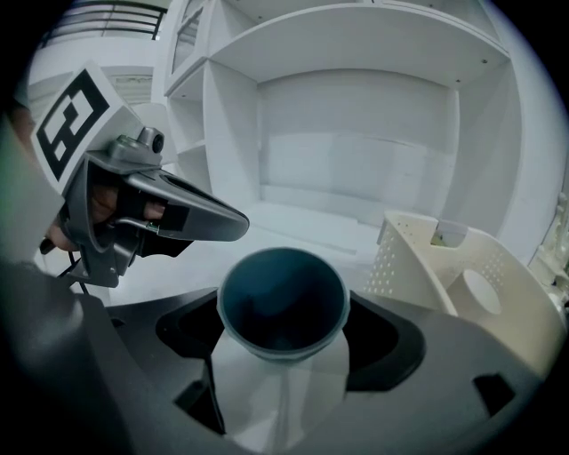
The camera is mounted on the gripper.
Which object lies further away from the lens, the surface at [196, 230] or the surface at [394, 170]? Answer in JSON. -> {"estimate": "surface at [394, 170]"}
From the camera, how far is the surface at [362, 110], in centimeters? Answer in JSON. -> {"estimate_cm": 30.2}
Range to the surface at [292, 186], in centimeters? Answer in JSON. -> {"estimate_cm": 52.1}
So how far away from us is the surface at [262, 131] in this picture, in centimeters? Answer in JSON. -> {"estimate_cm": 47.9}
